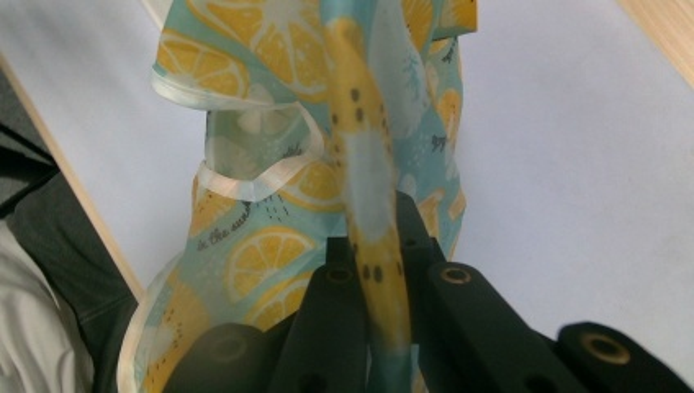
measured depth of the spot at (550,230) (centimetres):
30.3
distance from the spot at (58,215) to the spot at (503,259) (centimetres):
52.0
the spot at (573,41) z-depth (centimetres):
31.0
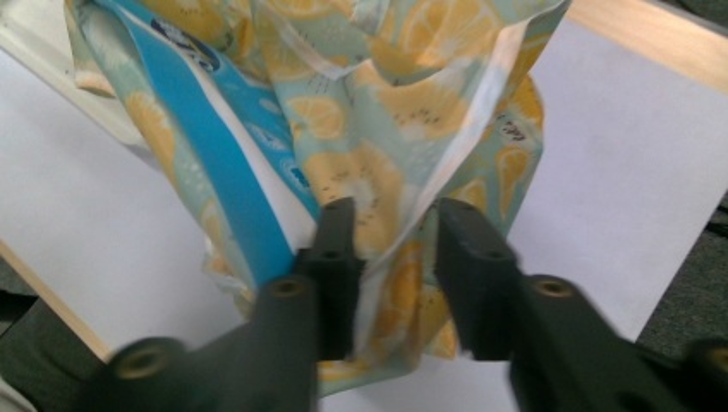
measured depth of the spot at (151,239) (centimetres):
35.8
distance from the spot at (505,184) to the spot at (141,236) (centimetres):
34.4
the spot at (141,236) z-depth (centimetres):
36.0
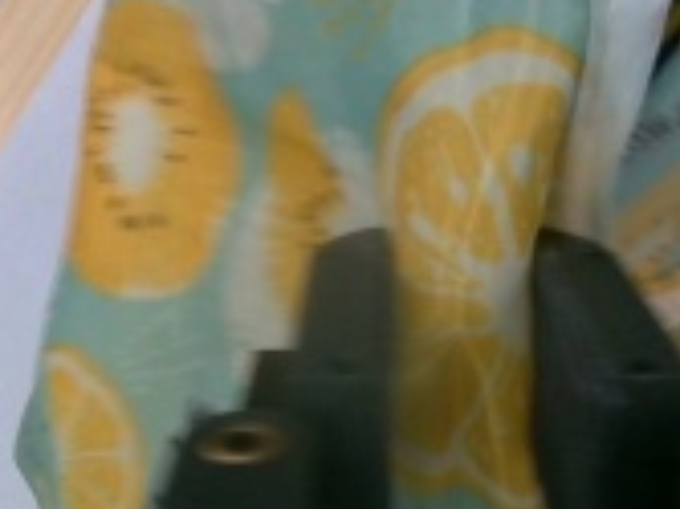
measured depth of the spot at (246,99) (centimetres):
15.2
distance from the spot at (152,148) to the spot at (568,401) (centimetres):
10.0
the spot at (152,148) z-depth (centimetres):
15.8
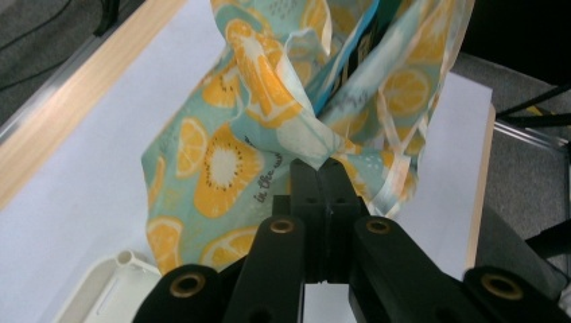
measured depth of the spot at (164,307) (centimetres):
5.1
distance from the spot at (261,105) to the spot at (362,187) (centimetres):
5.1
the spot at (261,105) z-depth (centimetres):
10.7
